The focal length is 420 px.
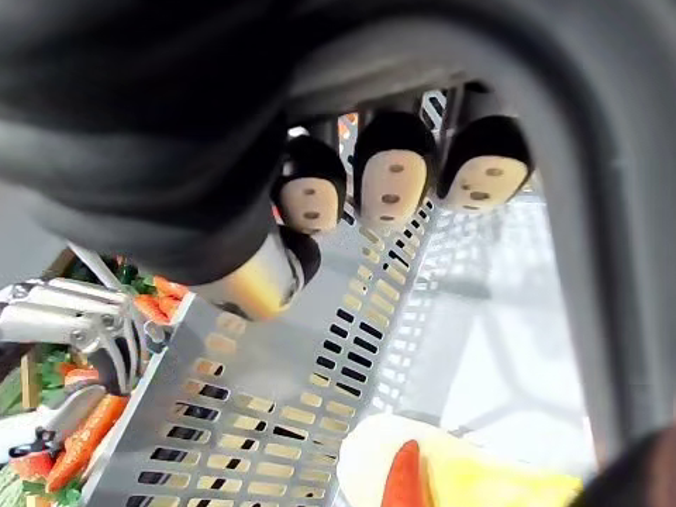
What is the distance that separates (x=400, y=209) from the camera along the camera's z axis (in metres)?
0.110

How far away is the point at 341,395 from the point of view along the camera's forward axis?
0.328 m

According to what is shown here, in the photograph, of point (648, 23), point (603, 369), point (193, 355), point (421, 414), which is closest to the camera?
point (648, 23)

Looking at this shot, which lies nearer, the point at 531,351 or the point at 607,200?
the point at 607,200

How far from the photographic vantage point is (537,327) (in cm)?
30.3

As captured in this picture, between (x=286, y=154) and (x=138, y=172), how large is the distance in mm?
36

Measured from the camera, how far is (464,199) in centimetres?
10.8

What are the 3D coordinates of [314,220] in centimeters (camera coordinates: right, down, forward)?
(-0.6, -0.9, 10.8)

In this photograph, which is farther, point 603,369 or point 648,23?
point 603,369

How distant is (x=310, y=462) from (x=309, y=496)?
2.4cm

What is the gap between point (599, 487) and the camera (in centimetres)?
9.1

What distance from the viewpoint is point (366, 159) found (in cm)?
9.6

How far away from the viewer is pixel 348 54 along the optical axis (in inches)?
2.37

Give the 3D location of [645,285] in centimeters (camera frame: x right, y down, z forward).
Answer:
(4.2, 0.4, 6.2)

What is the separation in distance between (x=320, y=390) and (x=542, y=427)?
0.470ft

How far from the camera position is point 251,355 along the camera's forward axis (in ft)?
0.887

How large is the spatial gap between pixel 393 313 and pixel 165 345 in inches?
7.55

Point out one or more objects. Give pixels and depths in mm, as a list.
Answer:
- grey handle (610, 199): 58 mm
